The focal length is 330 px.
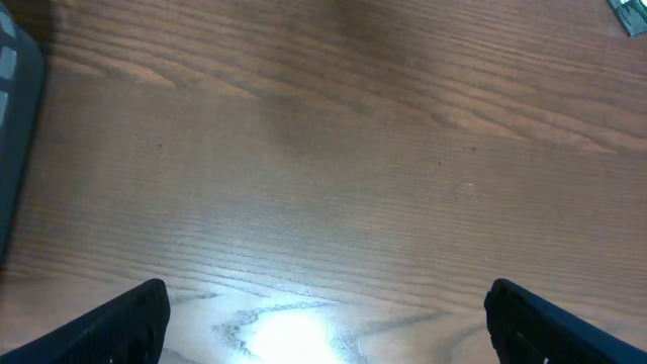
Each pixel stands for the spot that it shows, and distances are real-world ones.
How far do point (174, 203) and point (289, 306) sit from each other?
0.142m

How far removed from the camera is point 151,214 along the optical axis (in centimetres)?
29.3

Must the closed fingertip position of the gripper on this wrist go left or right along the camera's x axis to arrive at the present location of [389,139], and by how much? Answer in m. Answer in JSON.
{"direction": "right", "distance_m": 0.062}

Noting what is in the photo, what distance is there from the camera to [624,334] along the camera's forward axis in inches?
13.57

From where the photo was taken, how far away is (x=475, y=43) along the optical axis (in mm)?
329

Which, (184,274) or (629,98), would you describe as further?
(629,98)

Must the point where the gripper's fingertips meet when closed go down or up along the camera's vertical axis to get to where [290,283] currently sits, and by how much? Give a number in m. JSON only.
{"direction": "down", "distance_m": 0.060}

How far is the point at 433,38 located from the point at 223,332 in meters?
0.344

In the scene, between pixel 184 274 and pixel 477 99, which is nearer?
pixel 184 274

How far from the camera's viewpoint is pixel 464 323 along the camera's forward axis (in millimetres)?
325

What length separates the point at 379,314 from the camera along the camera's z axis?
1.035ft

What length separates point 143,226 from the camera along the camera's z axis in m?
0.292

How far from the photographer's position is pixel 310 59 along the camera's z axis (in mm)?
310

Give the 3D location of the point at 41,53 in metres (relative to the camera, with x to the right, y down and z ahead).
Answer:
(-0.248, -0.113, 0.283)

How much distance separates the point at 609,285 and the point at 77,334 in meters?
0.452

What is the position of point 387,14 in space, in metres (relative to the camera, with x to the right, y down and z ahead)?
(0.059, -0.165, 0.319)

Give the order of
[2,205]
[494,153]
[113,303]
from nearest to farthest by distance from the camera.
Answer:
[113,303], [2,205], [494,153]

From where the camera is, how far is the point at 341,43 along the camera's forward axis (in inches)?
12.34

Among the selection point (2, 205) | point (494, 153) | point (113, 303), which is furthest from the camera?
point (494, 153)

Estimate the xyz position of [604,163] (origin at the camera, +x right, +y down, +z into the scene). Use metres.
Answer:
(0.294, -0.021, 0.344)

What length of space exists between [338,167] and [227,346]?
0.636 ft

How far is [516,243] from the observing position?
0.332m

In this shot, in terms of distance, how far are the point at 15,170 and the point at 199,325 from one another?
7.91 inches

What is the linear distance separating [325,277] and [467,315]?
14.9cm

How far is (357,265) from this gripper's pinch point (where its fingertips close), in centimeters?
22.5

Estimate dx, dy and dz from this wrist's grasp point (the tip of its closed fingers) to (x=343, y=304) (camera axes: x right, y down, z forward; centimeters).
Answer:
(1.6, 8.2, 21.6)

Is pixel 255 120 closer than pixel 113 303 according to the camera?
No
